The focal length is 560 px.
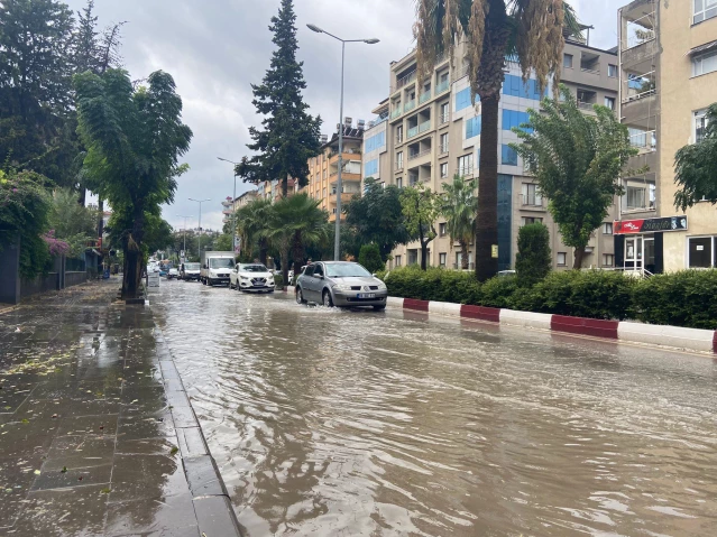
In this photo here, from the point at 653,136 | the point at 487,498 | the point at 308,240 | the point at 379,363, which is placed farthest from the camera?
the point at 308,240

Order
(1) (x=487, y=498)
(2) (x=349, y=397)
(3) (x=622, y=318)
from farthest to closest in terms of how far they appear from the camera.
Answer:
(3) (x=622, y=318)
(2) (x=349, y=397)
(1) (x=487, y=498)

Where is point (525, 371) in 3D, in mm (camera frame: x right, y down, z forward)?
(2214, 1367, 7406)

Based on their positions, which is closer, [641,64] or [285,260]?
[641,64]

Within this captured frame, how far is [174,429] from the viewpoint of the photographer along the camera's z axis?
4504 millimetres

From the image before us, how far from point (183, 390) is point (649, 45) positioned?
103 feet

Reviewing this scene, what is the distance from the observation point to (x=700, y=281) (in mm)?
10961

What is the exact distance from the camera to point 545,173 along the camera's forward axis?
21.1 meters

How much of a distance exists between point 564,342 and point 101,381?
8.36 meters

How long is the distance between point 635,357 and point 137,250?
1605 cm

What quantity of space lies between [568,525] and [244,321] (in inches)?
457

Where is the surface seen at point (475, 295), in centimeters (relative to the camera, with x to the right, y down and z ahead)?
(365, 84, 1747)

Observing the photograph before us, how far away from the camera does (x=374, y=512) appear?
3154 mm

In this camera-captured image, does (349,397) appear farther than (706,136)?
No

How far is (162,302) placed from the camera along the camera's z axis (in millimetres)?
21156

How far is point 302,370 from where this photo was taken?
7.36 meters

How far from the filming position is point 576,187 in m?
20.8

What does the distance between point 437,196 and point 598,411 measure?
31.7m

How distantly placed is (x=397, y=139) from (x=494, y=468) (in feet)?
195

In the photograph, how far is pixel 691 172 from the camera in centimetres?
1420

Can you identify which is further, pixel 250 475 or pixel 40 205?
pixel 40 205

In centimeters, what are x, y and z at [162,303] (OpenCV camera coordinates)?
(-719, 127, 2048)

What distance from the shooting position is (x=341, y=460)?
397 centimetres
